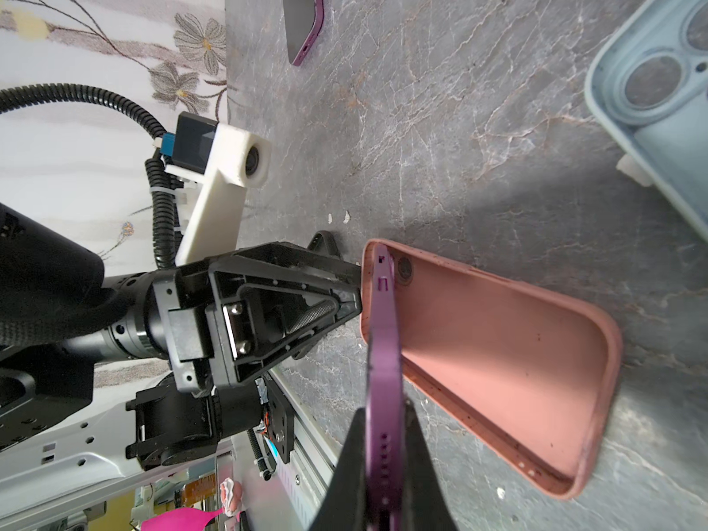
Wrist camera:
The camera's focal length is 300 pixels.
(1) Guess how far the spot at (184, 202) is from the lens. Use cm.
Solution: about 20.8 cm
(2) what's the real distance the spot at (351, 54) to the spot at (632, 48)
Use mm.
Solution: about 193 mm
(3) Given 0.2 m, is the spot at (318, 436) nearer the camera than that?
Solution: no
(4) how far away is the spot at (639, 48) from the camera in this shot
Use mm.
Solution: about 84 mm
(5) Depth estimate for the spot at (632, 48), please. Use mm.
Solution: about 85 mm
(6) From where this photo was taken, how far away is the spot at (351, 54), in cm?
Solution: about 23.1 cm
